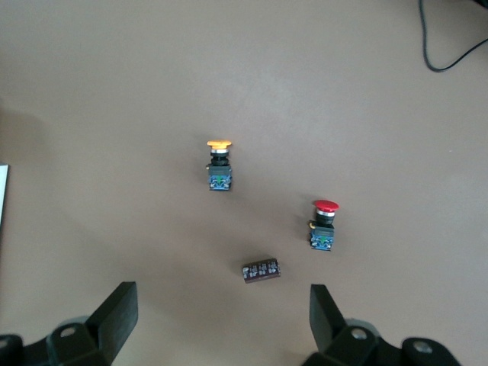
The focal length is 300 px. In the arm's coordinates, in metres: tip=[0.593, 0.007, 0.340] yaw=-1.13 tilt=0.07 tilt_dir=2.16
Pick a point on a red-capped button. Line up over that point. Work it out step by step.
Red-capped button: at (328, 206)
Going straight down, the gripper lands at: (251, 193)
Error right in the image: about 0.125 m
Error up in the image: about -0.018 m
Image right, in the arm's axes = (cos(yaw), sin(yaw)) = (cos(-1.13), sin(-1.13)) = (0.427, -0.904)
Image up, in the arm's axes = (-sin(yaw), cos(yaw)) = (0.904, 0.427)
Move = error right * image right + error up * image up = 0.125 * (0.427, -0.904) + (-0.018) * (0.904, 0.427) = (0.037, -0.121) m
New position = tip + move = (0.593, 0.007) + (0.037, -0.121) = (0.630, -0.114) m
Length of the move = sqrt(0.037^2 + (-0.121)^2) = 0.127 m
Already lined up (within 0.02 m)? 0.127 >= 0.02, so no
